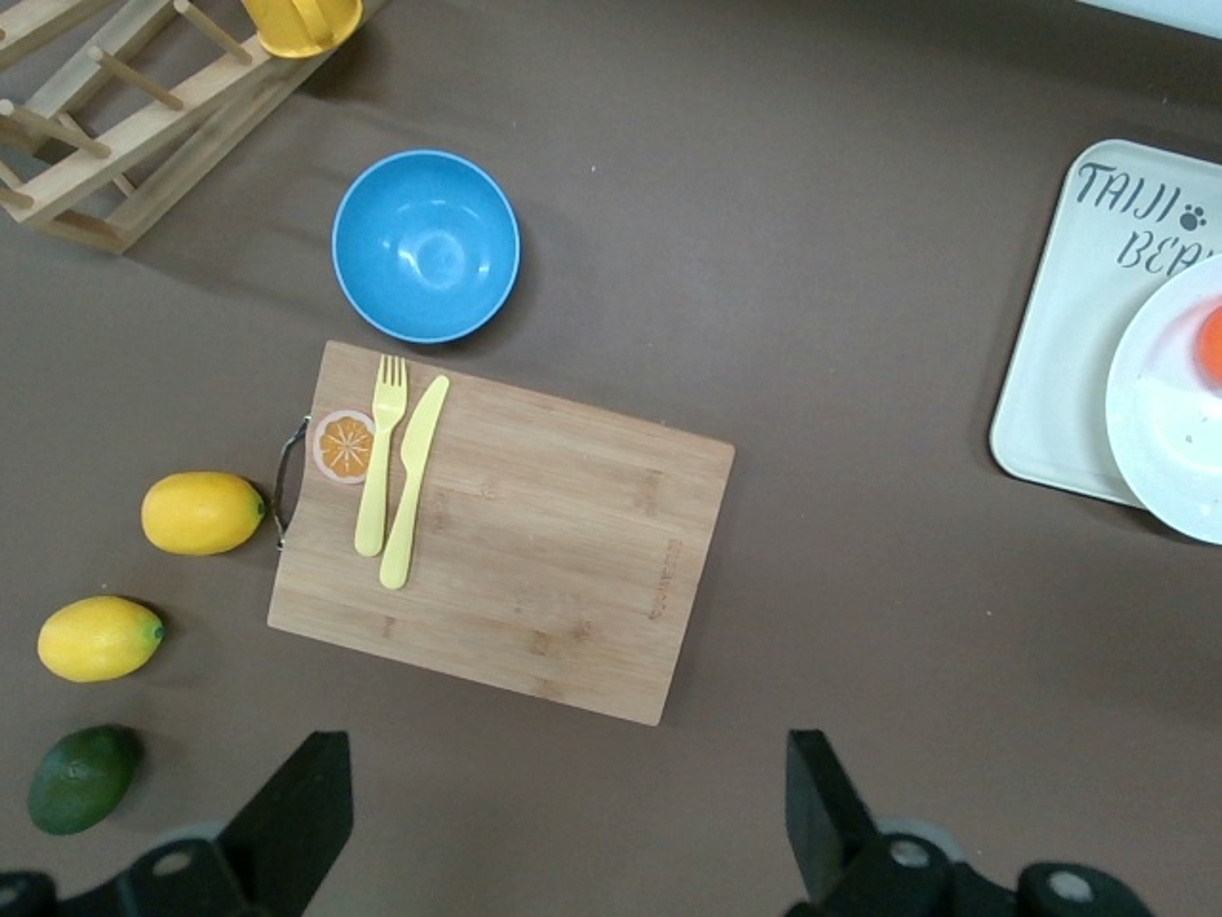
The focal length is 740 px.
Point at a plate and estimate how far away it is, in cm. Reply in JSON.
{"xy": [1165, 430], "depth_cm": 58.3}
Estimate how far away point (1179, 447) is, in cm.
58.4
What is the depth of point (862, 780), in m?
0.615
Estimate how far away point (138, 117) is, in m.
0.506
